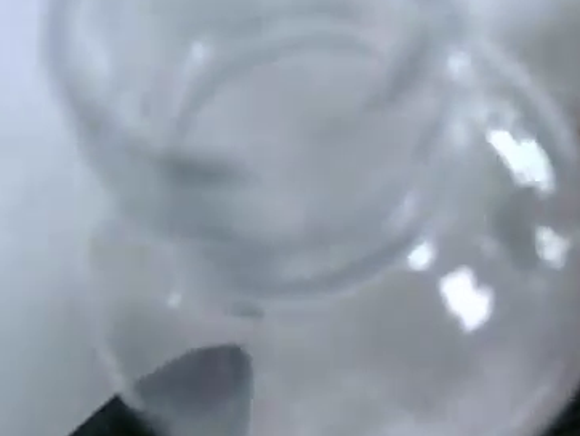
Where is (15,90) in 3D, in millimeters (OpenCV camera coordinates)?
(-61, -28, 166)

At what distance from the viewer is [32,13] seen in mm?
171

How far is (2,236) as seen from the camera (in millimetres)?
157

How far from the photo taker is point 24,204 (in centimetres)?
15.9

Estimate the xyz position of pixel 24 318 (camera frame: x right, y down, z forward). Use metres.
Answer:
(-0.056, 0.021, 0.153)

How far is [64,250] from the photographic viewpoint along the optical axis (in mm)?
157

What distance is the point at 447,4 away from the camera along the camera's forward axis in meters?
0.18

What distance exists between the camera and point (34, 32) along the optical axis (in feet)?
0.56

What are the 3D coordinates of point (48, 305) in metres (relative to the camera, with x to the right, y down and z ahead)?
(-0.051, 0.019, 0.154)

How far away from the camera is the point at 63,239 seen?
6.22 inches

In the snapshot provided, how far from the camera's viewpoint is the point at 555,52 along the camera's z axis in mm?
176

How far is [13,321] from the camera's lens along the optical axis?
6.01 inches
